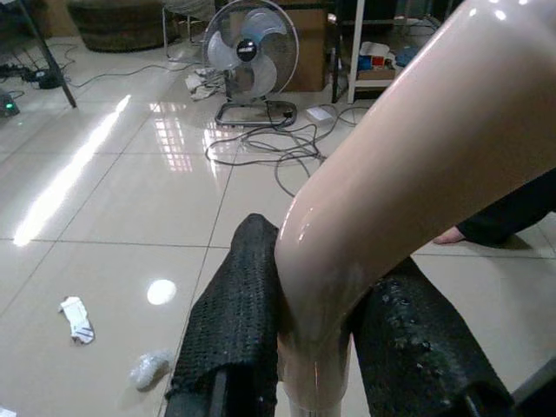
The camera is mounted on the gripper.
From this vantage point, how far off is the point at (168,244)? 111.6 centimeters.
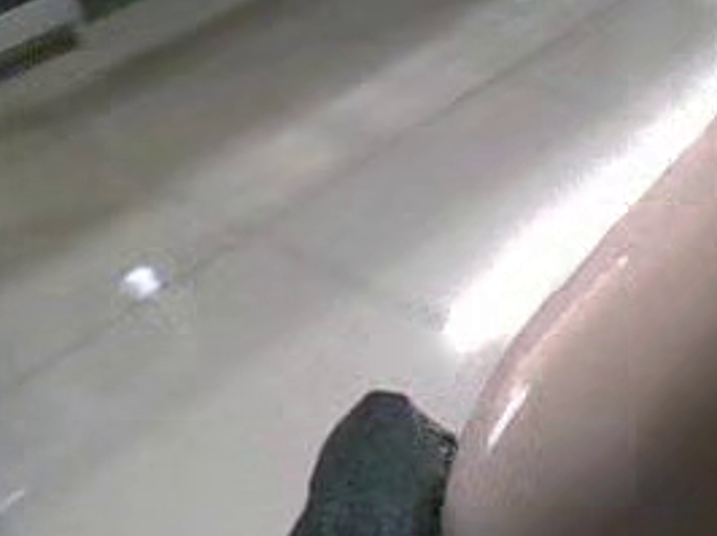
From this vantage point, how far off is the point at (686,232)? 5.9 centimeters.
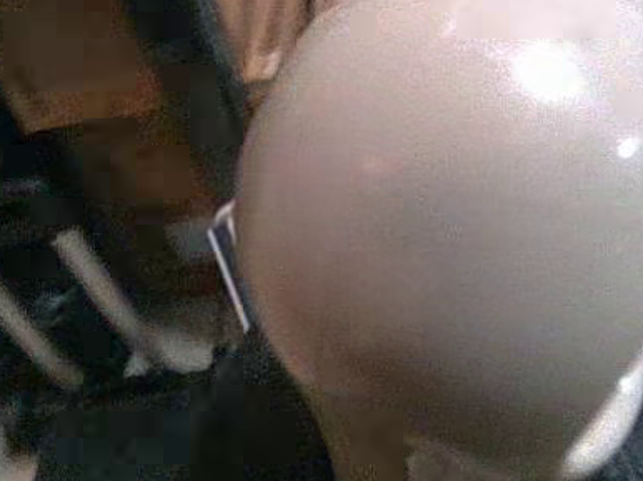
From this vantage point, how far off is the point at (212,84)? 70.0 centimeters.
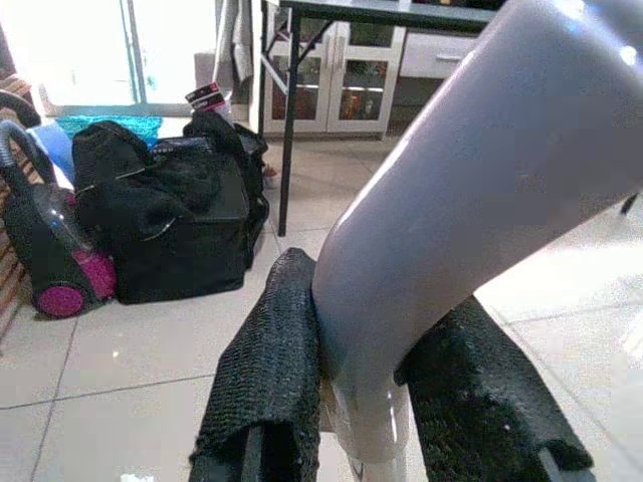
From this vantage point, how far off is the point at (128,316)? 97.8 centimeters.
